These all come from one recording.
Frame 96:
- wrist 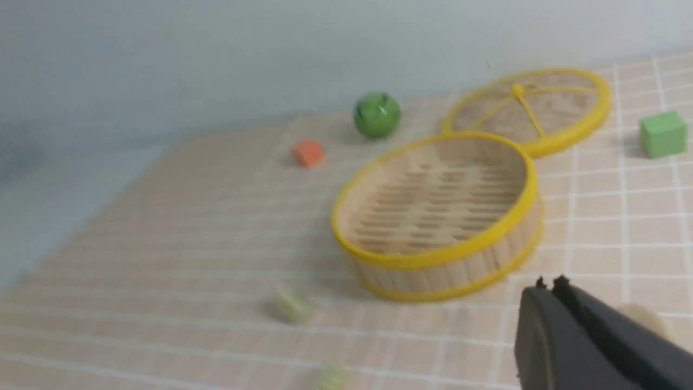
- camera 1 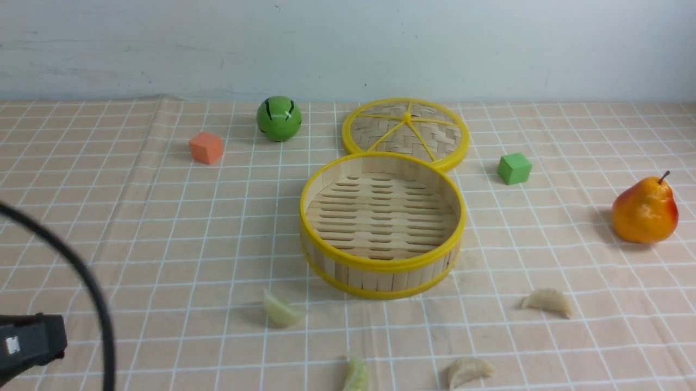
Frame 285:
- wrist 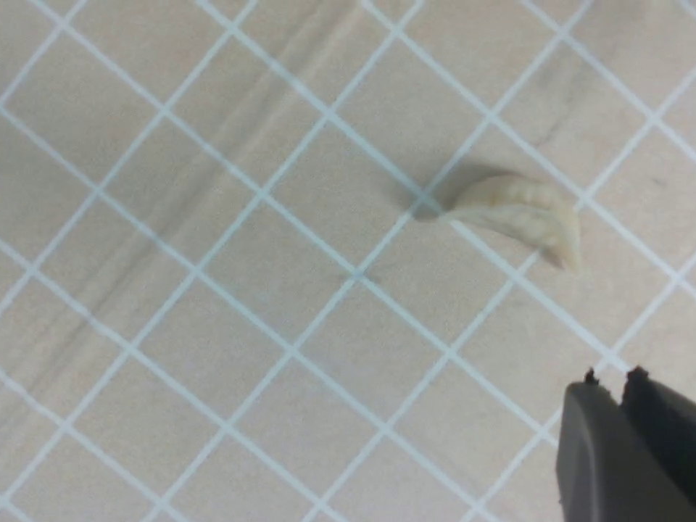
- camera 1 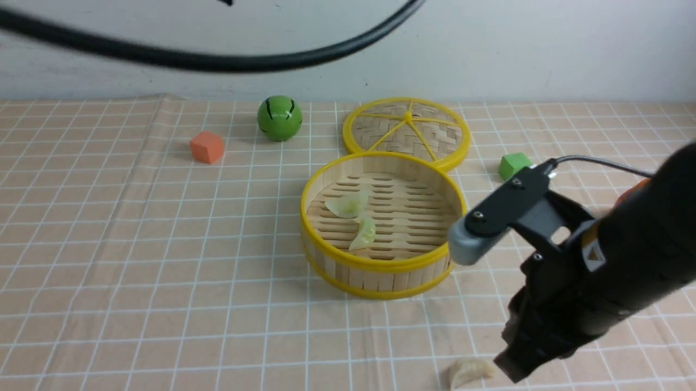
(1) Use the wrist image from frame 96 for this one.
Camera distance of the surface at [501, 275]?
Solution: I'd say 48.0 centimeters.
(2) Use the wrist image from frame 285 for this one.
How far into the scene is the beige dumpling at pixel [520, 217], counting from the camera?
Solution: Roughly 25.4 centimeters.
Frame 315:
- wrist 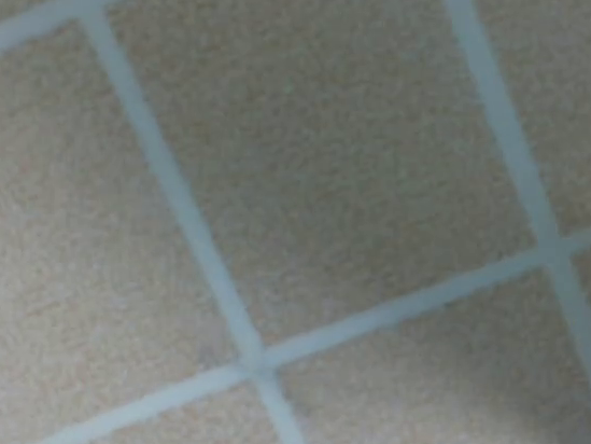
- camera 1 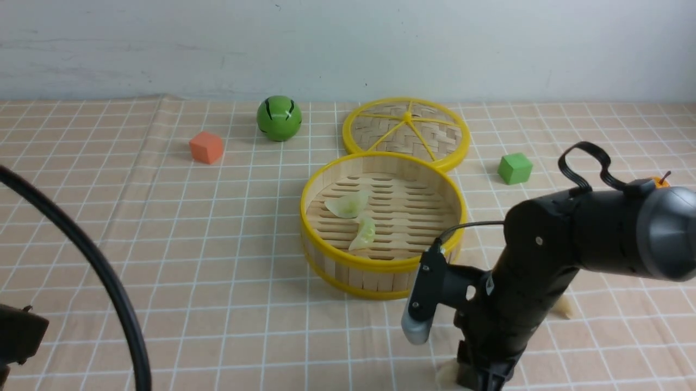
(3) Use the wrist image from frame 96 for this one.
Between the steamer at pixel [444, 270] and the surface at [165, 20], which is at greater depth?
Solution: It would be the surface at [165, 20].
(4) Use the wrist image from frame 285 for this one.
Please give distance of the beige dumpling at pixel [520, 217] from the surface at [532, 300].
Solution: Roughly 3.3 centimeters.
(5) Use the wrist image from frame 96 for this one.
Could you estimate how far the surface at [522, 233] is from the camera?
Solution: I'd estimate 47.4 centimeters.
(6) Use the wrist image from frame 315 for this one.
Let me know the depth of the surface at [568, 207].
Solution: Somewhere near 12.1 centimeters.
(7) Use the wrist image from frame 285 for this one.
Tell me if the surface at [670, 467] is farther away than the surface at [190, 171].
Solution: no
